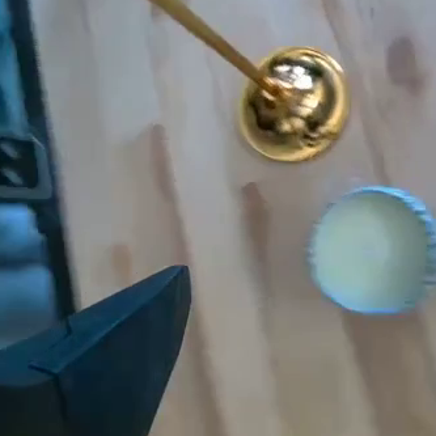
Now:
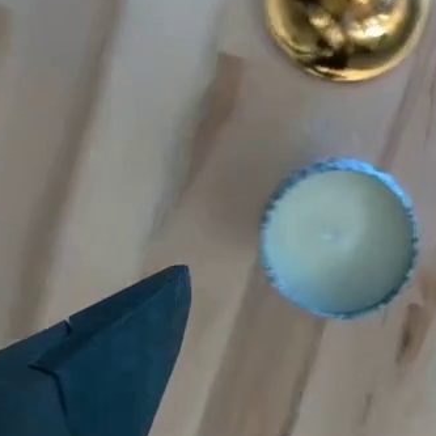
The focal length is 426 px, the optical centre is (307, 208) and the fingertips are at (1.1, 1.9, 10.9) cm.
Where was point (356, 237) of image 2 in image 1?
[383, 240]
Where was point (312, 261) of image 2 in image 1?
[364, 277]
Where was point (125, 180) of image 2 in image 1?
[228, 301]
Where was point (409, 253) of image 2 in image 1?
[425, 233]
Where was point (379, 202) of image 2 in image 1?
[379, 206]
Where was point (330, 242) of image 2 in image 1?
[370, 256]
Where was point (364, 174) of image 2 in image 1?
[357, 194]
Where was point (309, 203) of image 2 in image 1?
[335, 237]
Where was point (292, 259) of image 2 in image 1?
[349, 283]
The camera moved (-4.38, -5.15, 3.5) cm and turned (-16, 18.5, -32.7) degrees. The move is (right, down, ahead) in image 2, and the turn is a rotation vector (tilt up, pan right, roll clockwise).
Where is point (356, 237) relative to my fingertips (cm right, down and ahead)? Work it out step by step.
In image 1: (383, 240)
Lens distortion: small
Without the rotation = (383, 240) rotated by (16, -18.5, 32.7) degrees = (255, 123)
Parallax in y = 123 - 237 = -114 px
Pixels from centre = 123 - 208 = -85 px
Depth = (focal length * move down - pixels from centre * move ahead) / parallax = (426 * (-5.15) - (-85) * 3.5) / (-114) = (-2193.9 - (-297.5)) / (-114) = -1896.4 / (-114) = 16.6 cm
Right of the camera = (x - centre x) * depth / focal length = (356 - 307) * 16.6 / 426 = 1.9 cm
Down from the camera = (y - centre y) * depth / focal length = (237 - 208) * 16.6 / 426 = 1.1 cm
From the fingertips = (right, down, depth) - fingertips = (1.9, 1.1, 16.6) - (1.1, 1.9, 10.9) = (0.8, -0.8, 5.7) cm
Between the fingers? no
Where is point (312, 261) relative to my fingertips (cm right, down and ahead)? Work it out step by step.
In image 1: (364, 277)
Lens distortion: small
Without the rotation = (364, 277) rotated by (16, -18.5, 32.7) degrees = (219, 144)
Parallax in y = 144 - 261 = -117 px
Pixels from centre = 144 - 208 = -64 px
Depth = (focal length * move down - pixels from centre * move ahead) / parallax = (426 * (-5.15) - (-64) * 3.5) / (-117) = (-2193.9 - (-224)) / (-117) = -1969.9 / (-117) = 16.8 cm
Right of the camera = (x - centre x) * depth / focal length = (312 - 307) * 16.8 / 426 = 0.2 cm
Down from the camera = (y - centre y) * depth / focal length = (261 - 208) * 16.8 / 426 = 2.1 cm
From the fingertips = (right, down, depth) - fingertips = (0.2, 2.1, 16.8) - (1.1, 1.9, 10.9) = (-0.9, 0.2, 5.9) cm
Between the fingers? no
